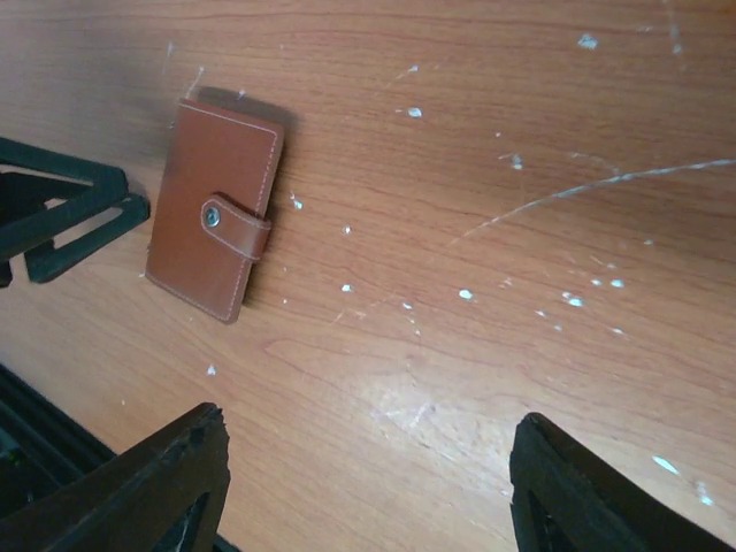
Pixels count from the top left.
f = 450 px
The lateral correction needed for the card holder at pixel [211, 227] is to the left.
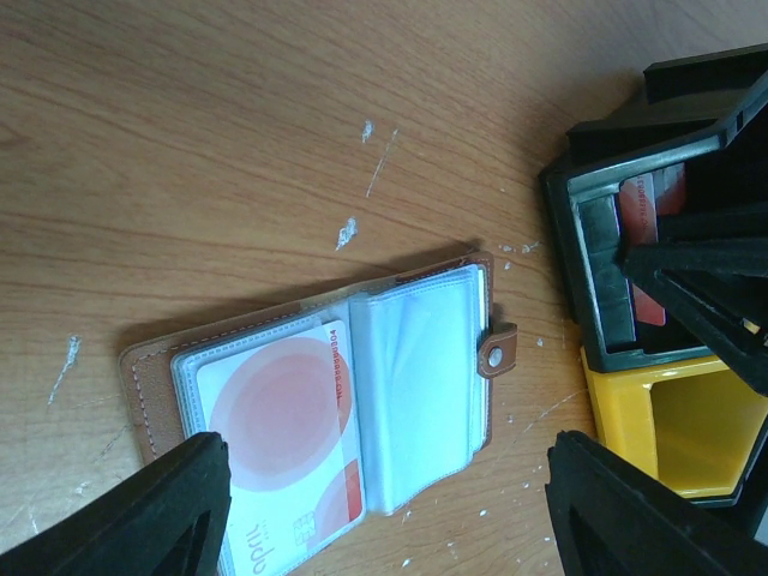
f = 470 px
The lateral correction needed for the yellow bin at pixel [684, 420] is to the right.
